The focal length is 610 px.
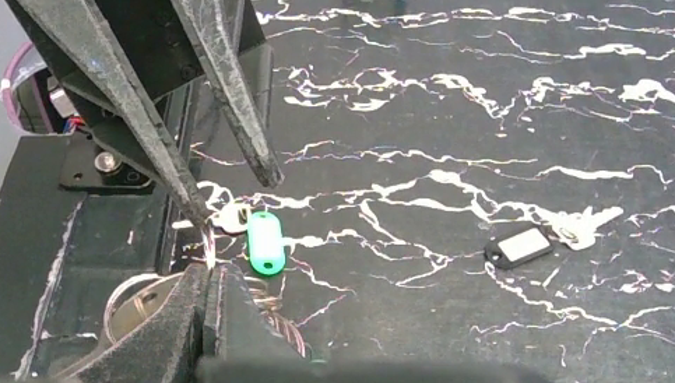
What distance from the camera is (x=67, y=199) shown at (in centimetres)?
40.5

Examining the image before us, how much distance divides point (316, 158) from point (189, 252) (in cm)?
12.0

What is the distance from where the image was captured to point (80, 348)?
1.106ft

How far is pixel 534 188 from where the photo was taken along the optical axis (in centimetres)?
44.3

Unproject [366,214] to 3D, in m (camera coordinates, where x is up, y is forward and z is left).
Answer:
(-0.016, 0.417, -0.018)

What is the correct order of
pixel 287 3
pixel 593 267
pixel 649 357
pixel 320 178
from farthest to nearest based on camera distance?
pixel 287 3
pixel 320 178
pixel 593 267
pixel 649 357

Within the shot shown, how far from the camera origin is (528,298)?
385 mm

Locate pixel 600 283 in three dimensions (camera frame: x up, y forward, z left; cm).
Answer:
(-5.6, 39.6, -15.8)

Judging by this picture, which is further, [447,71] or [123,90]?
[447,71]

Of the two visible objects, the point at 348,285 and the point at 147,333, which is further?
the point at 348,285

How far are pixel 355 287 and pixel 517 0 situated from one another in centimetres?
35.2

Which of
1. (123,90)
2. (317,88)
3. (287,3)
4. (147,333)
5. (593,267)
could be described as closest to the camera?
(147,333)

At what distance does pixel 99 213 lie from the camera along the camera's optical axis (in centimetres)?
40.4

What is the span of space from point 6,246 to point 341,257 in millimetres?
223

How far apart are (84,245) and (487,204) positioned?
27.3 centimetres

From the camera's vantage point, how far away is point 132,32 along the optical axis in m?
0.20

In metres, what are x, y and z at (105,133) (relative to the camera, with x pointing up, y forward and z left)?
(0.020, 0.200, 0.080)

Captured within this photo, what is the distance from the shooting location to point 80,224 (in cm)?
39.5

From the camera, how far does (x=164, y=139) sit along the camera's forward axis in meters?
0.16

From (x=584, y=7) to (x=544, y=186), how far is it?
232 millimetres

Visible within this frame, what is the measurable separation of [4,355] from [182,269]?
4.62 inches

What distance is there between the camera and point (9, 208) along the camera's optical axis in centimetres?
39.6
